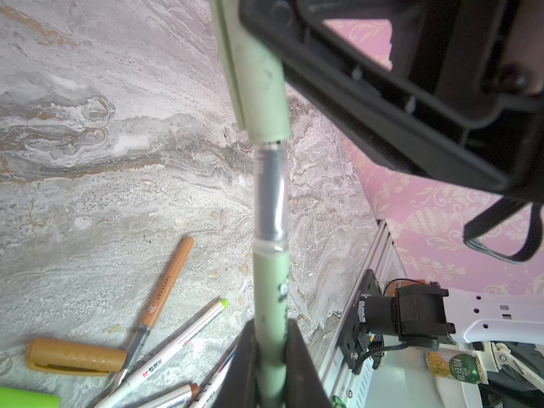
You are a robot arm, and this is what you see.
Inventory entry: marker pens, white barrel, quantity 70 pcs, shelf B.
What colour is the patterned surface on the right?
The patterned surface on the right is pink.
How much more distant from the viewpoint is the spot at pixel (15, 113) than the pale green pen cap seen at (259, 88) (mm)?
109 millimeters.
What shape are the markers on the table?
Long and thin, like slim cylinders.
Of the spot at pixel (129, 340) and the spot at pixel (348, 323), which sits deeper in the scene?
The spot at pixel (348, 323).
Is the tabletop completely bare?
No, several pens and tools are lying on it.
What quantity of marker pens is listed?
70 pcs
